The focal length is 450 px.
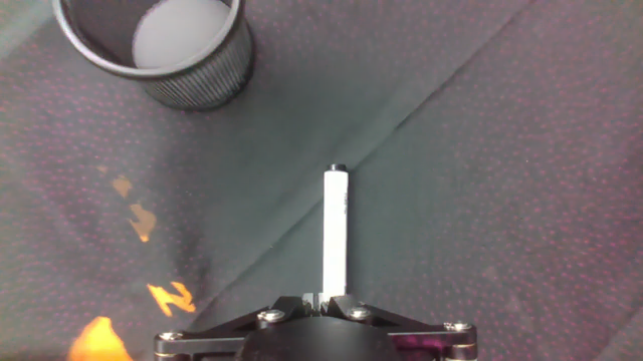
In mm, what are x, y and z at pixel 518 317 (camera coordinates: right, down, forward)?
(131, 95, 308)

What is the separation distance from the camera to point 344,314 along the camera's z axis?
13.9cm

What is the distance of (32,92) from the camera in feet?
0.986

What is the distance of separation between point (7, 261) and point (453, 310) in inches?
11.49

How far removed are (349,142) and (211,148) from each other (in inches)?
3.66

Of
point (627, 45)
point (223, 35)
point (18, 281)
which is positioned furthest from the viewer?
point (627, 45)

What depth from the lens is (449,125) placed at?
0.316 metres

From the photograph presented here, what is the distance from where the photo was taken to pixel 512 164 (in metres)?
0.316

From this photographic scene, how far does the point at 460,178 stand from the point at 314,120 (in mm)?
108

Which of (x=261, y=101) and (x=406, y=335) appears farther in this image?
(x=261, y=101)

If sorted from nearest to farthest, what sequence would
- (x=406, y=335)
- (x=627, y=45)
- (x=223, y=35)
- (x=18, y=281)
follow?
1. (x=406, y=335)
2. (x=223, y=35)
3. (x=18, y=281)
4. (x=627, y=45)

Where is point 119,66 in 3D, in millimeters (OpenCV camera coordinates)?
(-96, -51, 214)

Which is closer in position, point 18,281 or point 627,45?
point 18,281

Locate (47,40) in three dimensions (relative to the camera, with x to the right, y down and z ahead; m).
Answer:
(-0.185, -0.091, 0.304)

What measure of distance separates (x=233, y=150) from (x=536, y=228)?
21.3 cm

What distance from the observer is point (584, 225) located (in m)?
0.315

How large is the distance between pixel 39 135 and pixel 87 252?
0.272 feet

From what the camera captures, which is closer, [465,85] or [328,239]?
[328,239]

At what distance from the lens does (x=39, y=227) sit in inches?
11.56

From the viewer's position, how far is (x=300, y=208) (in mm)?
305

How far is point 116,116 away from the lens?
11.91 inches

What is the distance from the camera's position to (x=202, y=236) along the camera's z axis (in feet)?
0.983

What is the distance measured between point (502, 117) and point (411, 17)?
9.5 centimetres
